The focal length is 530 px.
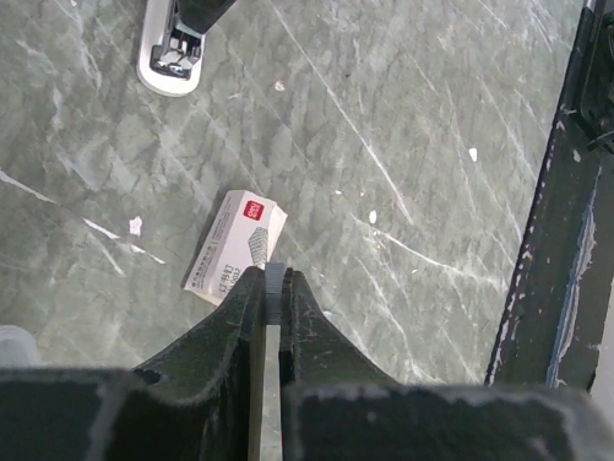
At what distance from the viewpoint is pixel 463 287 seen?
360 mm

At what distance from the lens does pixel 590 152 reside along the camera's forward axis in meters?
0.458

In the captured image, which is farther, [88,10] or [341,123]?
[341,123]

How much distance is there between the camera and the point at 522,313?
391mm

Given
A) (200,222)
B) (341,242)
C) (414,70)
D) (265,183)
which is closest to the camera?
(200,222)

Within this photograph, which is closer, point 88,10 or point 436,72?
point 88,10

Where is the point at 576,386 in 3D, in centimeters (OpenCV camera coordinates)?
(20.9, 12.1, 41.4)

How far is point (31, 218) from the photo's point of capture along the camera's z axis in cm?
21.9

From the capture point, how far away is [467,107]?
37.8 centimetres

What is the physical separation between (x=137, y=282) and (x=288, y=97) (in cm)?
13.0

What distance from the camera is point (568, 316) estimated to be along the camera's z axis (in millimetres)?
416

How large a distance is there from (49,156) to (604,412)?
1.474ft

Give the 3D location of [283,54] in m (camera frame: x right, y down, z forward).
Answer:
(-0.013, -0.099, 0.295)

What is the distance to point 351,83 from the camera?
32.1 centimetres

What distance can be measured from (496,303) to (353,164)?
0.502 feet

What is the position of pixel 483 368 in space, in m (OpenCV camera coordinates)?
(0.120, 0.094, 0.365)

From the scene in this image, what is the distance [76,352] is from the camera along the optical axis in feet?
0.740

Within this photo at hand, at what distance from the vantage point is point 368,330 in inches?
12.31

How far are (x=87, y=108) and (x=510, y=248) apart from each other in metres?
0.301

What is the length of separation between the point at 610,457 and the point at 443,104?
35.5cm

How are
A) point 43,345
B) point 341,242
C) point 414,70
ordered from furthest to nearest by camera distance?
1. point 414,70
2. point 341,242
3. point 43,345

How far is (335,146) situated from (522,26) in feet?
0.744

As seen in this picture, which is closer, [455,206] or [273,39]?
[273,39]
